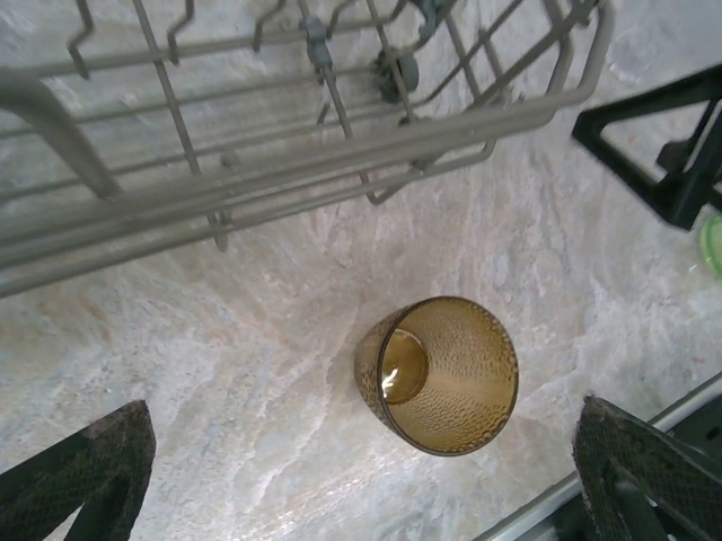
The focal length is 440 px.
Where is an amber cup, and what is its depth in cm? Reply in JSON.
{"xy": [437, 369], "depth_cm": 27.5}
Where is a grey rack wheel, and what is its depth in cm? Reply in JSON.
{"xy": [407, 64], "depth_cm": 27.6}
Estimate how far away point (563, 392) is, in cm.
31.4
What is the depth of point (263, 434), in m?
0.251
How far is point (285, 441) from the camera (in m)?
0.254
